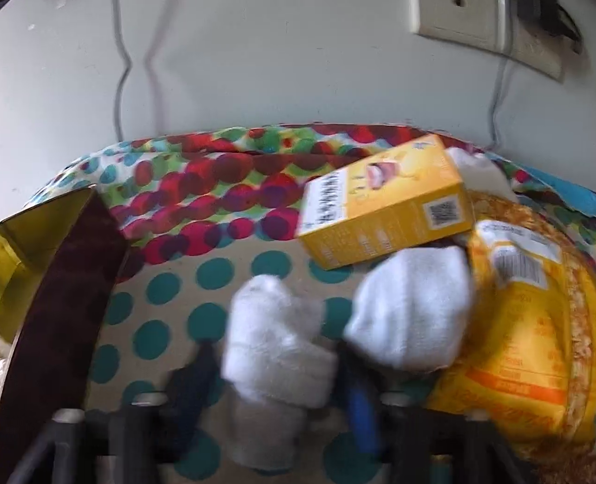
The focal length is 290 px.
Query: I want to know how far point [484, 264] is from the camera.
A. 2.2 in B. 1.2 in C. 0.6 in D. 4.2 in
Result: D.
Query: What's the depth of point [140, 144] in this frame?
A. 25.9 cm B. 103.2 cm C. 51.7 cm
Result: A.
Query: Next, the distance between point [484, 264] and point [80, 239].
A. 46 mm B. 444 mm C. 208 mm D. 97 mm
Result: C.
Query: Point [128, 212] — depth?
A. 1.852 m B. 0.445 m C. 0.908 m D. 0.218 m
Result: D.
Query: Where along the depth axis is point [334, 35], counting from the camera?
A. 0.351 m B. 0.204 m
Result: B.
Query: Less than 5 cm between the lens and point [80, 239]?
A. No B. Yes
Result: A.
